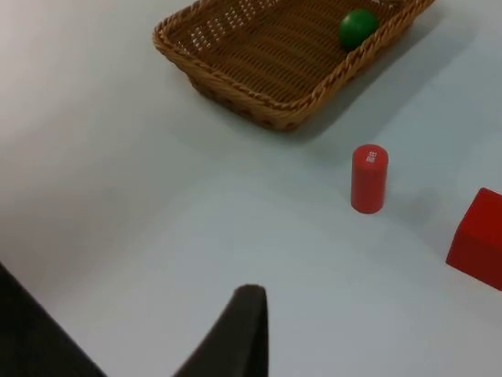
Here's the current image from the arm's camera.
- What is the Euclidean distance between the basket at pixel column 238, row 98 and the cylinder at pixel column 370, row 177?
A) 0.306 m
B) 0.142 m
- B
- What is the Euclidean distance between the ball at pixel column 358, row 27 and the cube at pixel column 493, row 238?
A) 0.859 m
B) 0.403 m
C) 0.276 m
D) 0.589 m
- C
- Could you tell me the width of the cylinder?
A) 0.051 m
B) 0.028 m
- B
